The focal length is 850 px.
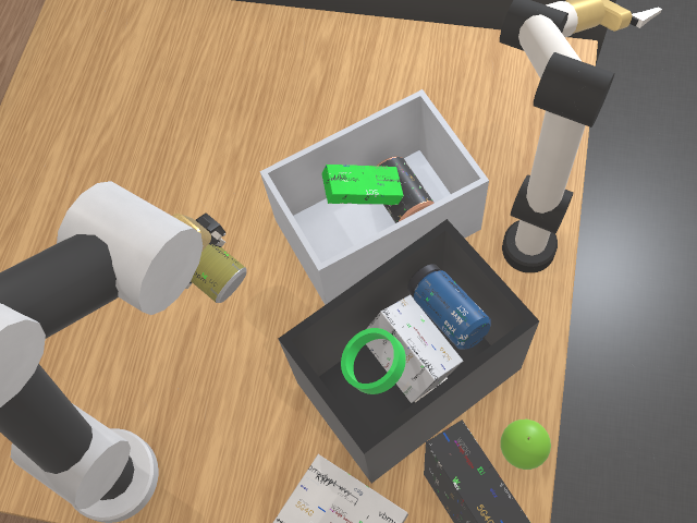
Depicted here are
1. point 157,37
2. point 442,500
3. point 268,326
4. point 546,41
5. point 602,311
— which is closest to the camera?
point 546,41

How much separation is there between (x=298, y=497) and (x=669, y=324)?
4.558 feet

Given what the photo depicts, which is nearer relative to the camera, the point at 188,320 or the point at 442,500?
the point at 442,500

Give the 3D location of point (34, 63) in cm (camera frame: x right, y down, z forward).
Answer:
(-62.4, -39.2, 168.4)

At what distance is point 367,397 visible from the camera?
4.447ft

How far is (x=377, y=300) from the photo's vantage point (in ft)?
4.170

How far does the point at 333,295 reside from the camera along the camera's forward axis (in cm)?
137.8

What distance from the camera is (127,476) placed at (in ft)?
4.181

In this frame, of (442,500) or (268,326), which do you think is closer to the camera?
(442,500)

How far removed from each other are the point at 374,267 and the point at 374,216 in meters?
0.151

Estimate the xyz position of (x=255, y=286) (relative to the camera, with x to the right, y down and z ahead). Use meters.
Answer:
(-0.159, 0.042, 1.452)

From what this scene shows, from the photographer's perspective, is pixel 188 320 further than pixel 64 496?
Yes

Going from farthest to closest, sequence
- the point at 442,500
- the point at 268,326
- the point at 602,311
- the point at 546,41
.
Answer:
the point at 602,311, the point at 268,326, the point at 442,500, the point at 546,41

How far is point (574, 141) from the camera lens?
1.075 m

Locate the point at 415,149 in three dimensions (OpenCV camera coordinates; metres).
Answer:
(0.121, -0.201, 1.528)

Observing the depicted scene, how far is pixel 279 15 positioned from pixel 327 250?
1.739ft

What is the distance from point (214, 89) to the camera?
162.8 cm

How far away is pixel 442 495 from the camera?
3.999 feet

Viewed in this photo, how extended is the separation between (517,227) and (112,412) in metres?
0.734

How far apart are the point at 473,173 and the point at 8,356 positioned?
0.771m

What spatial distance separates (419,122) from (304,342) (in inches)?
18.41

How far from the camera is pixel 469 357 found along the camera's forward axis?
137.0 centimetres

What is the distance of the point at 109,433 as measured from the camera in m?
1.148
